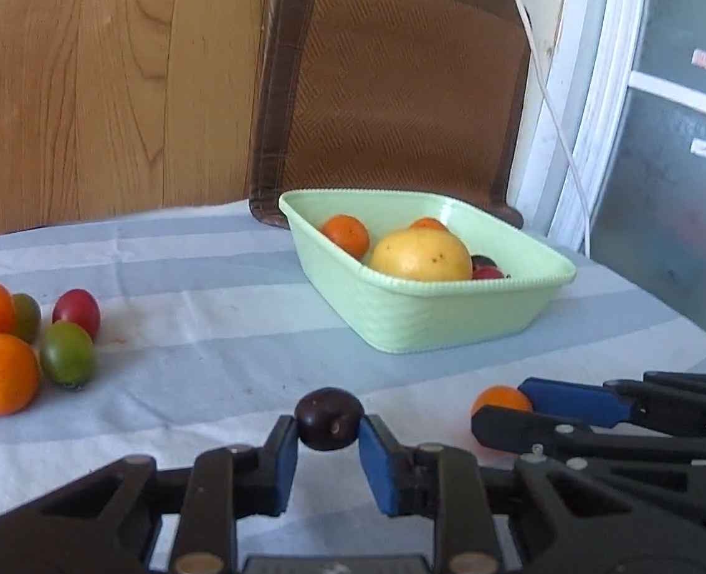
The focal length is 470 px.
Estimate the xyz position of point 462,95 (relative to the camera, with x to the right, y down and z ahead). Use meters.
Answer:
(0.139, -0.244, 0.545)

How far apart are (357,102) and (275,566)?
0.49 metres

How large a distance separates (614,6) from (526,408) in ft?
2.13

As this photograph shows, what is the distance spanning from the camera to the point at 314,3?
0.39 metres

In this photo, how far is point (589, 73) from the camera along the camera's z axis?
58.9 cm

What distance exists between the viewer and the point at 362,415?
0.15 m

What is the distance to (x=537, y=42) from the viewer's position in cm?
58.1

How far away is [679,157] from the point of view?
0.48 m

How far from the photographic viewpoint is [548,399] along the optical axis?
0.21 meters

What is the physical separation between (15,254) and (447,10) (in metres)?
0.51

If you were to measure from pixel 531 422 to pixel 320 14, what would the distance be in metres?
0.41

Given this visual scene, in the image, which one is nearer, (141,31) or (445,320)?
(445,320)

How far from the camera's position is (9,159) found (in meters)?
0.34

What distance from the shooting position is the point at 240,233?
1.380ft

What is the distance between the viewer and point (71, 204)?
39.5 cm

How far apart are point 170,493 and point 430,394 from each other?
0.17 m

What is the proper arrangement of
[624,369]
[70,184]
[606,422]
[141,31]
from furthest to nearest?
[70,184], [141,31], [624,369], [606,422]

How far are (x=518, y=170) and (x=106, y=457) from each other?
0.68 m

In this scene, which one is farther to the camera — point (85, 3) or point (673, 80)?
point (673, 80)

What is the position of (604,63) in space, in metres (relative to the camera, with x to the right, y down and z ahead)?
(0.366, -0.329, 0.549)

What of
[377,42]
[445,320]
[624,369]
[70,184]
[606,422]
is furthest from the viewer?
[377,42]

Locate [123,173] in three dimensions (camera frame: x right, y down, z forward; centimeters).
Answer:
(-22.4, -11.5, 41.0)

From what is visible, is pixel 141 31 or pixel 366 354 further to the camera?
pixel 141 31
